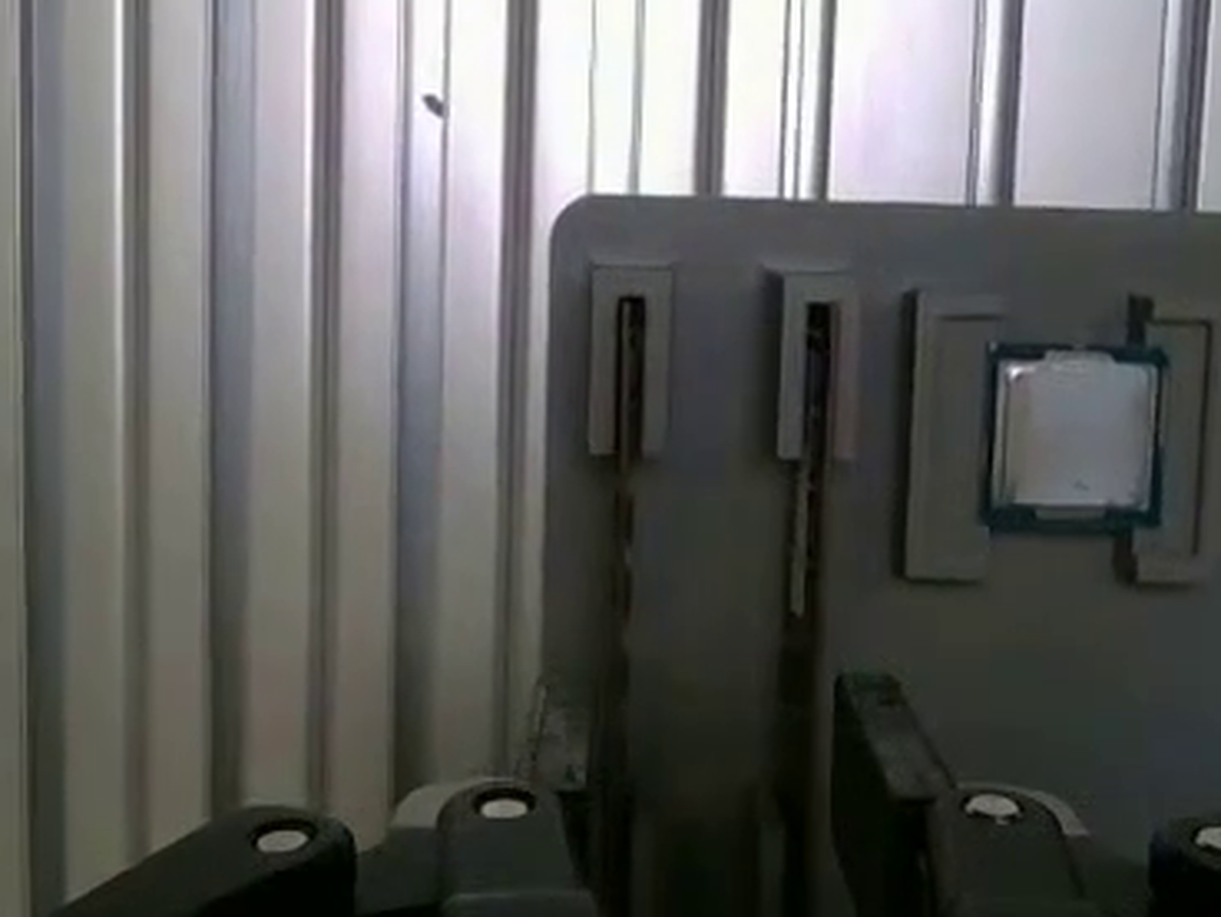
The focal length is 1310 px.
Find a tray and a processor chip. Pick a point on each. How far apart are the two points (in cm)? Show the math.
Tray: pixel (686, 259), depth ≈ 26.6 cm
Processor chip: pixel (1077, 435), depth ≈ 25.9 cm
Gap across the image ≈ 8.5 cm
Depth gap = 26.6 - 25.9 = 0.7 cm
Straight-line distance = √(gap across the image² + depth gap²) = √(8.5² + 0.7²) = 8.5 cm
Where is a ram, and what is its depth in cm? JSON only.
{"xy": [802, 541], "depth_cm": 26.5}
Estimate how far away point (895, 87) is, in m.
0.271
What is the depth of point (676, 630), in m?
0.273
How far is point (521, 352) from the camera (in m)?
0.276
